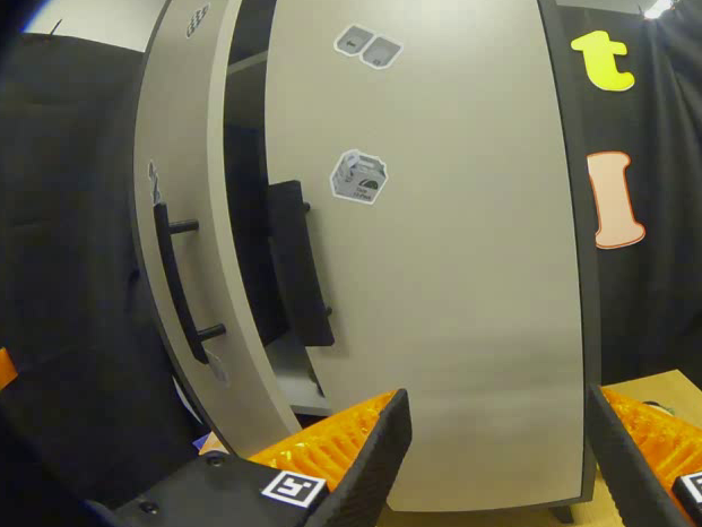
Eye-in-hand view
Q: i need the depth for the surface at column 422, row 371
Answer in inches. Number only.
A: 12.0
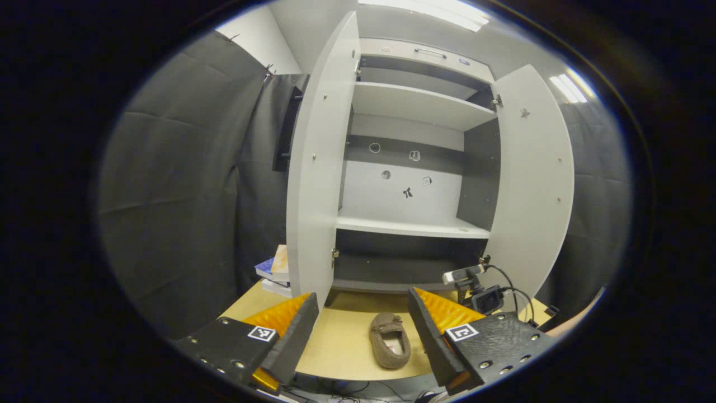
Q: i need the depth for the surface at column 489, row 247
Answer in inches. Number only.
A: 16.9
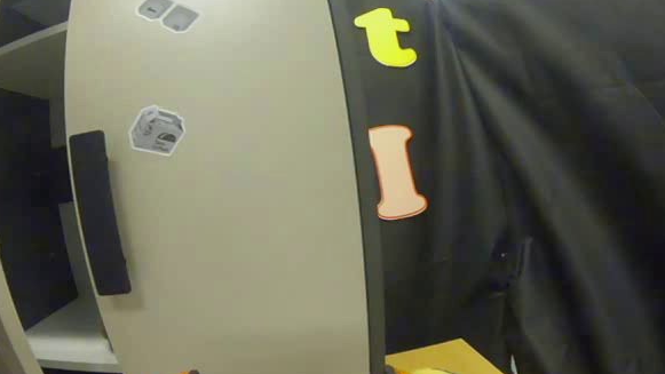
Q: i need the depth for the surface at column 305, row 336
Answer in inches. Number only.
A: 12.4
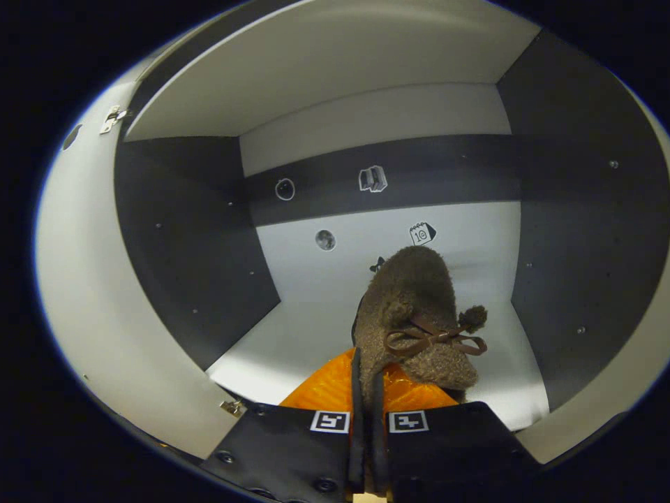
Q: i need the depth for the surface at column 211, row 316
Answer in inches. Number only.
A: 12.9
